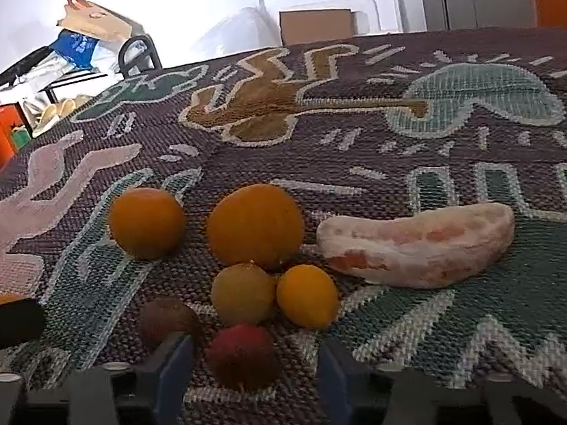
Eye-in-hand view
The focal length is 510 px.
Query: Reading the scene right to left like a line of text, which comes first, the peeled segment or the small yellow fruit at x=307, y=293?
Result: the peeled segment
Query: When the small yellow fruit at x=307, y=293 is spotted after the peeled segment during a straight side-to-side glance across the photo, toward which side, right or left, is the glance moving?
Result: left
